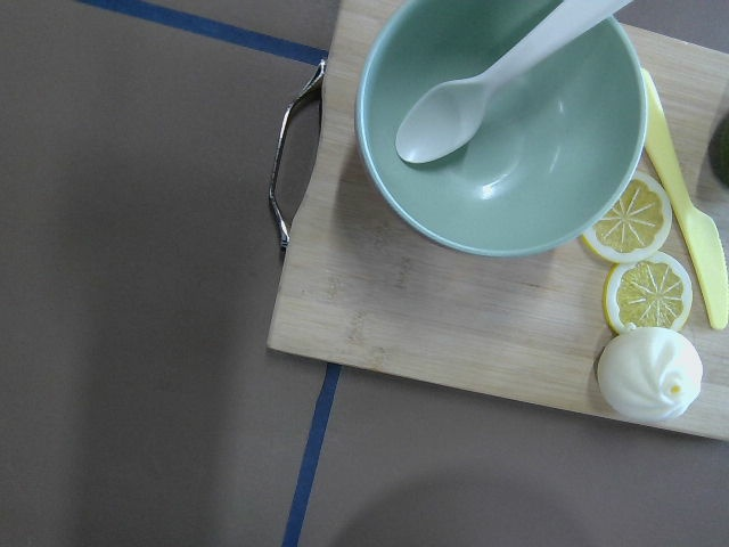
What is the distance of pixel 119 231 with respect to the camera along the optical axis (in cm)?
31.6

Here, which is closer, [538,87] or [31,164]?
[538,87]

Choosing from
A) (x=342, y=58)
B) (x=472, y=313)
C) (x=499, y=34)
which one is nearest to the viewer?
(x=499, y=34)

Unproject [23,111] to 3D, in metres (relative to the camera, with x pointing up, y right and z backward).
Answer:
(0.095, -0.202, -0.309)

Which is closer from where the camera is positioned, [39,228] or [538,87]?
[538,87]

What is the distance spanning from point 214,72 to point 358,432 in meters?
0.239

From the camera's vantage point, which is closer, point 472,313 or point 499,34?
point 499,34

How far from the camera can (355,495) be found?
338 millimetres

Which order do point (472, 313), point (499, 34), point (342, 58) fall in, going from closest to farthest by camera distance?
point (499, 34) → point (342, 58) → point (472, 313)

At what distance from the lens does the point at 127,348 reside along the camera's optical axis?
32.1 centimetres

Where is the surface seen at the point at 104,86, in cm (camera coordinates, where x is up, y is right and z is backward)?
(11.0, -15.4, -31.0)

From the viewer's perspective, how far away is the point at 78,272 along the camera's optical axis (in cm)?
31.6

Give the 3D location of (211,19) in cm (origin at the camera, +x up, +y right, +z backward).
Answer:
(15.1, -9.2, -31.4)

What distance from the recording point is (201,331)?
0.324 metres

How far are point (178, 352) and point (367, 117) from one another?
0.184 metres

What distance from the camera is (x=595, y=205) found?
0.255m

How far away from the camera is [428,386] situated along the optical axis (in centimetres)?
33.6

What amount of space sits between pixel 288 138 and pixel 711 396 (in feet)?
1.052

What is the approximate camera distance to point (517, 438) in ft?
1.127

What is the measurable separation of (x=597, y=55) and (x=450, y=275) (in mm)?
141

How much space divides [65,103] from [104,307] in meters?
0.123

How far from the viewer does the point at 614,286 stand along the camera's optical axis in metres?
0.332

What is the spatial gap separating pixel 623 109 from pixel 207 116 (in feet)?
0.752
